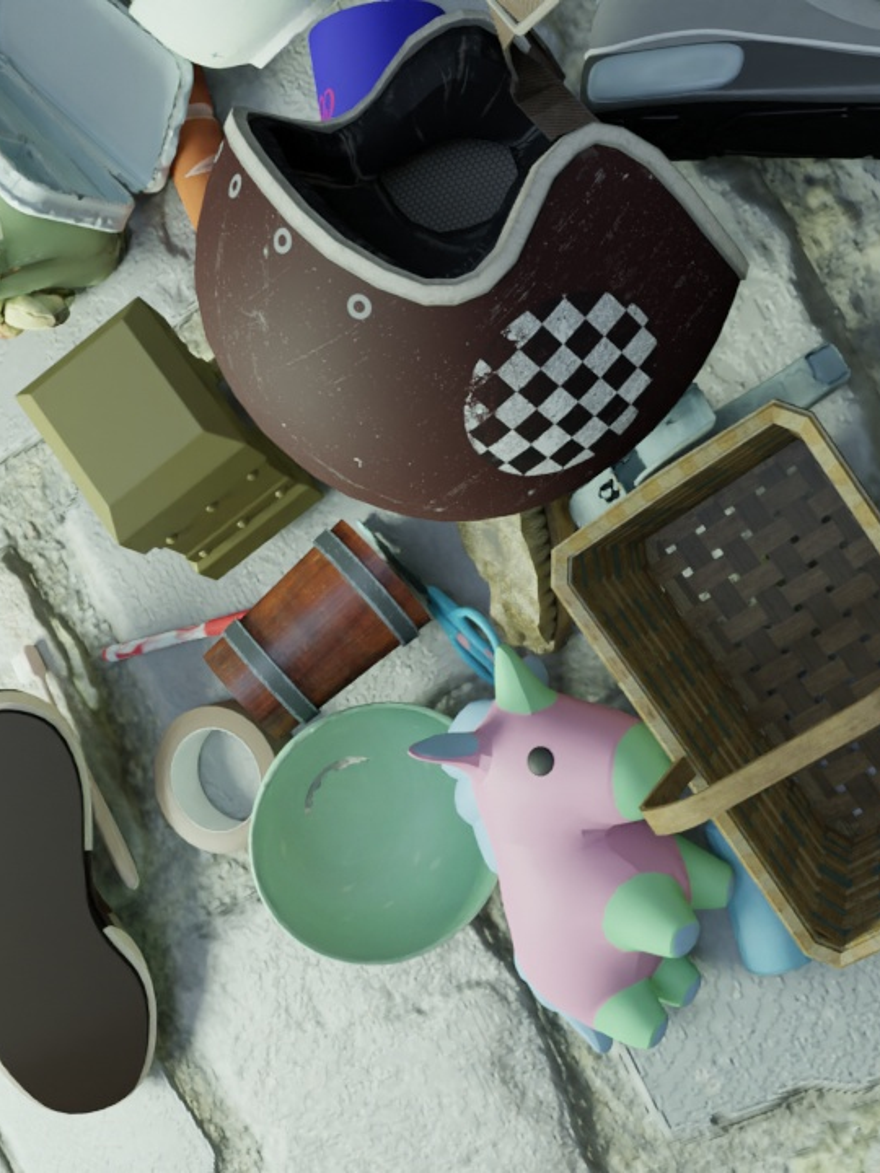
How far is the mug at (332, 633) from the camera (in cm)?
87.5
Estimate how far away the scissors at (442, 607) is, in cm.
88.0
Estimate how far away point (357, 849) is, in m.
0.828
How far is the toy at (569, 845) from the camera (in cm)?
80.7
